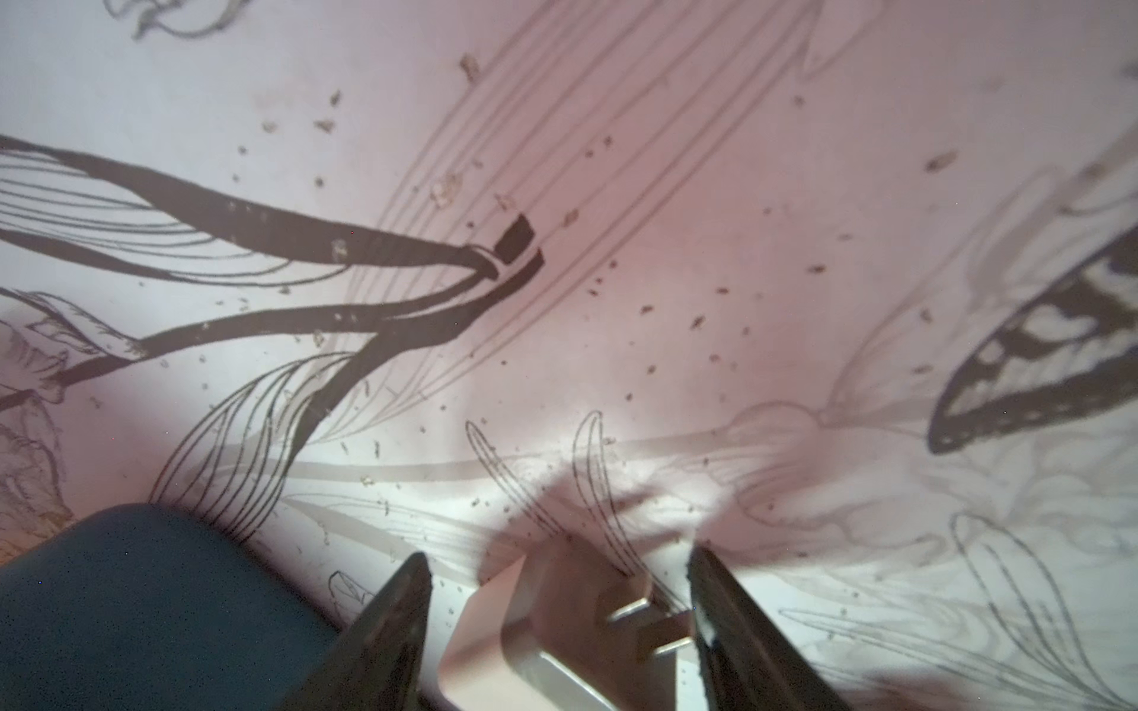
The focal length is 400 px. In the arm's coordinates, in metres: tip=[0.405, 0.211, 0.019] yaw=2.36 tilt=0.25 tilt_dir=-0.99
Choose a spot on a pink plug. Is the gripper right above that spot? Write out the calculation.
Pink plug: pixel (555, 621)
Going straight down, the gripper lands at: (562, 578)
Error right in the image ≈ 0.001 m
Error up in the image ≈ -0.001 m
Image right, in the arm's axes = (cos(yaw), sin(yaw)) = (cos(2.36), sin(2.36)) = (-0.710, 0.704)
Image up, in the arm's axes = (-sin(yaw), cos(yaw)) = (-0.704, -0.710)
Move = error right × image right + error up × image up = 0.001 × (-0.710, 0.704) + (-0.001) × (-0.704, -0.710) = (0.000, 0.001) m
Target = tip + move = (0.405, 0.211) + (0.000, 0.001) = (0.405, 0.212) m
Distance to move = √(0.000² + 0.001²) = 0.001 m
Lined up (within 0.02 m)? 0.001 < 0.02, so yes
